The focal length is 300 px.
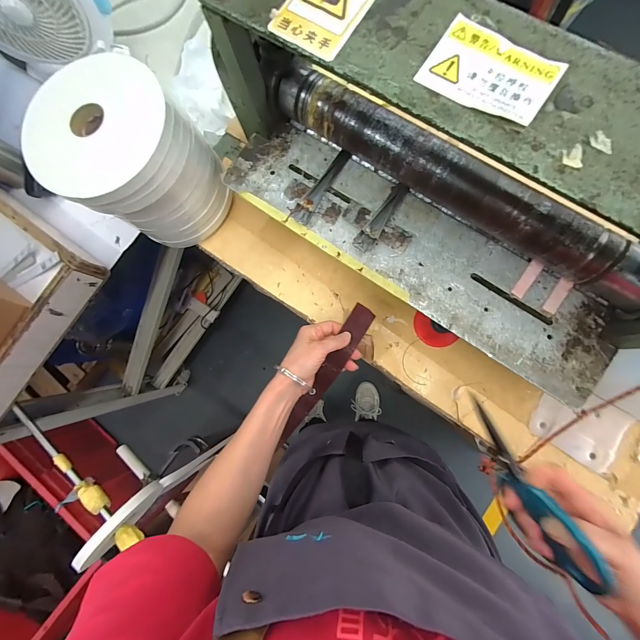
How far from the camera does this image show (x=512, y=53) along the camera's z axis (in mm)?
219

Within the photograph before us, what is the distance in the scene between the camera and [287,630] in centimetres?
17.4

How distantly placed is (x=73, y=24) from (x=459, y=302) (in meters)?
0.83

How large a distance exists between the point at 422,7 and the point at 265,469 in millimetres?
458

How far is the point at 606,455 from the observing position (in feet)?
1.29

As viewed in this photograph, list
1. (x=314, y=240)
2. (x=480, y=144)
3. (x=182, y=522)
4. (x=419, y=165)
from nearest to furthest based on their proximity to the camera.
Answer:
(x=480, y=144), (x=182, y=522), (x=419, y=165), (x=314, y=240)

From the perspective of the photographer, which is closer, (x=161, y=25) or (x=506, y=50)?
(x=506, y=50)

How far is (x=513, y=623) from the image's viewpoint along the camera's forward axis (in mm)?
180

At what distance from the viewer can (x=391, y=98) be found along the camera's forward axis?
0.23 m

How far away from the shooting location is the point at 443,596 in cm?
18.8

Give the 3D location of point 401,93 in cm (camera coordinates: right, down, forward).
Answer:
(6.2, -17.3, 22.5)

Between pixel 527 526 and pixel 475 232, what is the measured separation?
1.031 feet

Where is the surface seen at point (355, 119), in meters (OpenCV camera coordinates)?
(0.040, -0.226, 0.334)

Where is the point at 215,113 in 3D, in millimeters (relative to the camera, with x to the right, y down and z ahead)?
(-198, -390, 559)

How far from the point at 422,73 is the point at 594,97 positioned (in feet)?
0.40

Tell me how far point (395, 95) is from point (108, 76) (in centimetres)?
30.3

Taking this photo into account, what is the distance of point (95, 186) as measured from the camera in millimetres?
314

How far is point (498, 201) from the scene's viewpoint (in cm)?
30.8

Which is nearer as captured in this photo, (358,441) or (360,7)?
(360,7)

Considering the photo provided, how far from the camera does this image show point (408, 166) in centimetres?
32.8

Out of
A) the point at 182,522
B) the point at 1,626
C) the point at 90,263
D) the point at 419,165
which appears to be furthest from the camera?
the point at 1,626

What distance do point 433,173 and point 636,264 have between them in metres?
0.21
